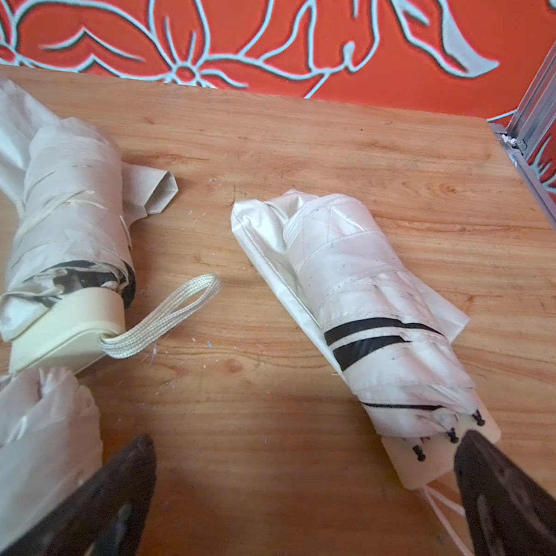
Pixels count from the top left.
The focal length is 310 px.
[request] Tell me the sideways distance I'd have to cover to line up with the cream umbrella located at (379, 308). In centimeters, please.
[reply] It's 3.6 cm to the right.
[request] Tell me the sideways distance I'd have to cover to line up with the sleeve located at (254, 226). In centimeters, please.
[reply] It's 4.1 cm to the left.
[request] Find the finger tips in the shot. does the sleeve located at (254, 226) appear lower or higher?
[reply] In the shot, the sleeve located at (254, 226) appears higher than the finger tips.
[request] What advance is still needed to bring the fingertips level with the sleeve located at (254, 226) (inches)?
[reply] About 6.1 in.
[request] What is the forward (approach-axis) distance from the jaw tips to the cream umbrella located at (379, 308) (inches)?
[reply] Estimated 2.9 in.
